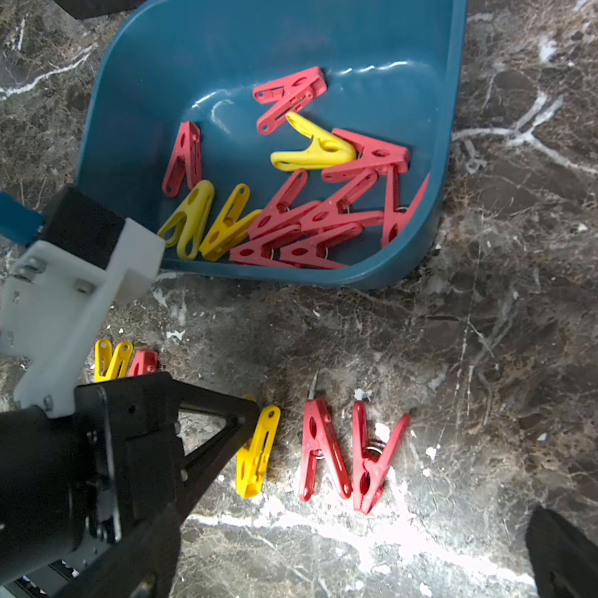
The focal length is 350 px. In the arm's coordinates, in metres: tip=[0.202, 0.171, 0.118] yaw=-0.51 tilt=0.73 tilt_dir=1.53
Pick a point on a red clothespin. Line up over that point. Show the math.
Red clothespin: pixel (371, 465)
Spot straight below the gripper: (426, 454)
Offset right in the image: about -0.028 m
Offset up in the image: about -0.005 m
Image right, in the arm's axes = (cos(yaw), sin(yaw)) = (cos(-0.51), sin(-0.51)) = (0.873, -0.488)
Image up, in the arm's axes = (-sin(yaw), cos(yaw)) = (0.488, 0.873)
Move = offset right * image right + offset up * image up = -0.028 * (0.873, -0.488) + (-0.005) * (0.488, 0.873) = (-0.027, 0.009) m
Goal = tip + move = (0.202, 0.171) + (-0.027, 0.009) = (0.175, 0.180) m
Length of the move = sqrt((-0.027)^2 + 0.009^2) = 0.028 m
Already lined up (within 0.02 m)? 0.028 >= 0.02, so no
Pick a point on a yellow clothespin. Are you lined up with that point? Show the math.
Yellow clothespin: pixel (329, 151)
Spot straight below the gripper: (426, 454)
Offset right in the image: about -0.056 m
Offset up in the image: about 0.177 m
Image right, in the arm's axes = (cos(yaw), sin(yaw)) = (cos(-0.51), sin(-0.51)) = (0.873, -0.488)
Image up, in the arm's axes = (-sin(yaw), cos(yaw)) = (0.488, 0.873)
Move = offset right * image right + offset up * image up = -0.056 * (0.873, -0.488) + 0.177 * (0.488, 0.873) = (0.037, 0.182) m
Goal = tip + move = (0.202, 0.171) + (0.037, 0.182) = (0.239, 0.353) m
Length of the move = sqrt(0.037^2 + 0.182^2) = 0.186 m
Lined up (within 0.02 m)? 0.186 >= 0.02, so no
